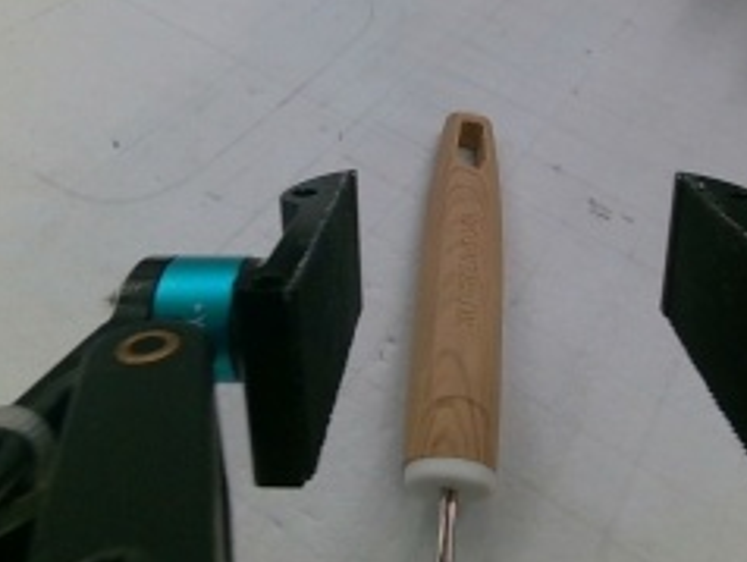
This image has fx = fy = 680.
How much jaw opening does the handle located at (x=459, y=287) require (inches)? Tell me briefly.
The real width of the handle located at (x=459, y=287) is roughly 0.8 in.
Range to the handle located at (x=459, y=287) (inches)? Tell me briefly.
The handle located at (x=459, y=287) lies at roughly 6.8 in from the camera.
